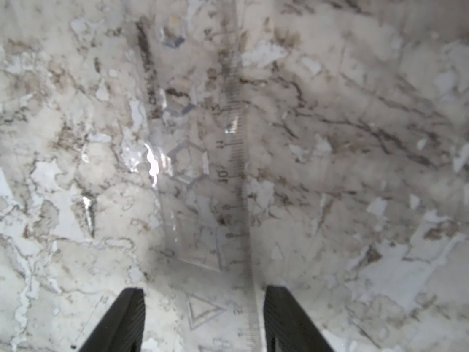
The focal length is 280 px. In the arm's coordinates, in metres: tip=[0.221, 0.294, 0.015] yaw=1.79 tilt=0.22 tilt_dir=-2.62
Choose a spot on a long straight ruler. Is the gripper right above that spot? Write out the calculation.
Long straight ruler: at (182, 5)
Going straight down, the gripper lands at: (200, 285)
Gap right in the picture: about -0.006 m
Gap up in the picture: about 0.088 m
Picture right, in the arm's axes = (cos(yaw), sin(yaw)) = (cos(1.79), sin(1.79)) = (-0.217, 0.976)
Picture up, in the arm's axes = (-sin(yaw), cos(yaw)) = (-0.976, -0.217)
Move = gap right * picture right + gap up * picture up = -0.006 * (-0.217, 0.976) + 0.088 * (-0.976, -0.217) = (-0.085, -0.025) m
Target = tip + move = (0.221, 0.294) + (-0.085, -0.025) = (0.136, 0.269) m
Length of the move = sqrt((-0.085)^2 + (-0.025)^2) = 0.089 m
Lined up (within 0.02 m)? 0.089 >= 0.02, so no
